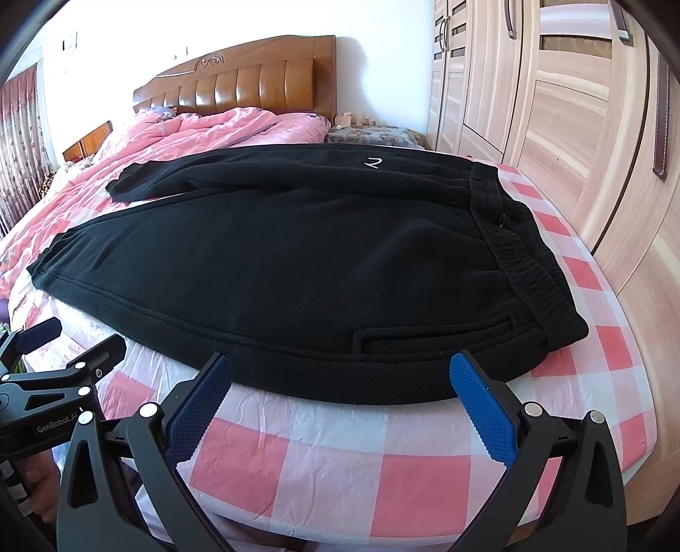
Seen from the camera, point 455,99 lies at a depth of 85.3 centimeters.
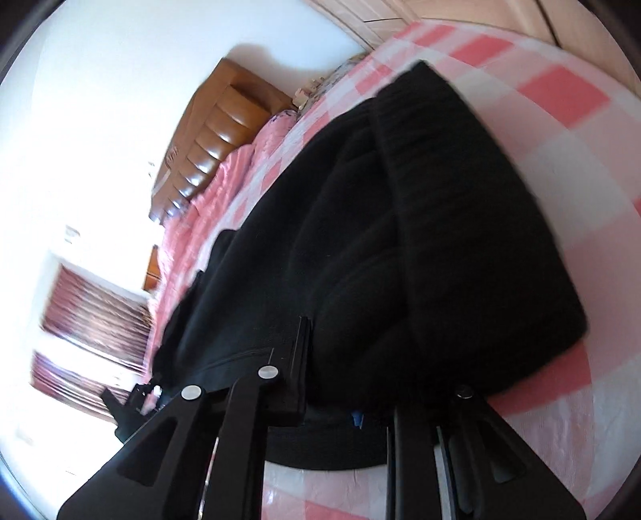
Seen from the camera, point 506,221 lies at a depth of 7.6 centimeters.
